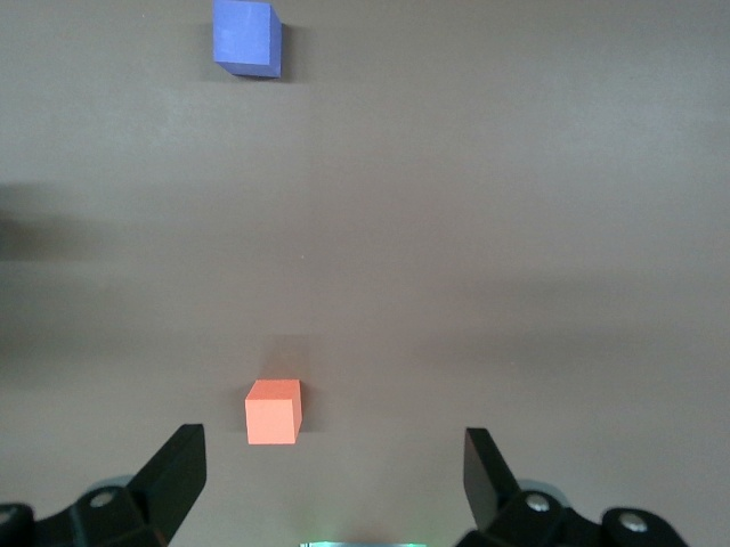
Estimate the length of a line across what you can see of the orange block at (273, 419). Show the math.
Real span ≈ 8.4 cm
Opposite edges: (273, 380), (273, 445)
Span in the image = 445 - 380 = 65 px
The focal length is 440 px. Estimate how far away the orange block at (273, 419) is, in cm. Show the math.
Distance = focal length · real span / span in the image = 440 · 8.4 / 65 = 56.9 cm
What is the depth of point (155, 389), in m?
0.610
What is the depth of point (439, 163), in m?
0.545
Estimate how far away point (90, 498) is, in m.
0.111
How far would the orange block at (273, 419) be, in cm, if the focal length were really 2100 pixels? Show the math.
Distance = focal length · real span / span in the image = 2100 · 8.4 / 65 = 271.4 cm
